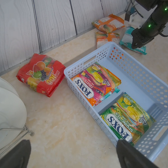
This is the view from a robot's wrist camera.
> what's the side-to-side gap from the fingers to the red bag at <41, 74>
Left: 4.3 inches.
> What's the left-right separation from the fingertips to the pale blue basket at <143, 81>?
Right: 10.9 inches.
> Given the gripper's current pointing direction, how far ahead of the fingertips is the red bag at <41, 74>?
10.9 inches.
> How much more forward travel do the fingers need to be level with the pale blue basket at <143, 81>?
10.4 inches.
